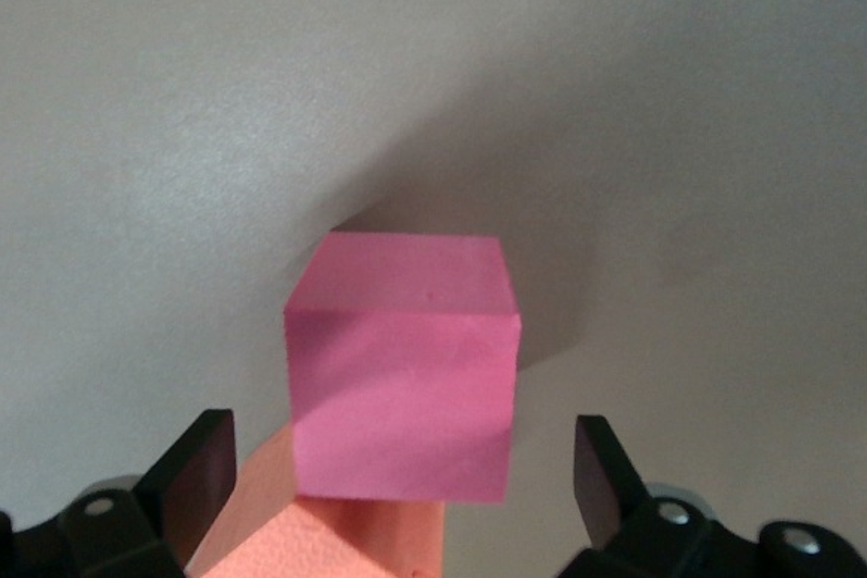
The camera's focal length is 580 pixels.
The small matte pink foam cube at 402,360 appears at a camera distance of 0.149 metres.
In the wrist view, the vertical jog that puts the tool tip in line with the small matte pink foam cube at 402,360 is 0.029 metres up.
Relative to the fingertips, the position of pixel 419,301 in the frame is higher.
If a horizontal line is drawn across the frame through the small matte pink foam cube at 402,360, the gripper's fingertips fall below it.
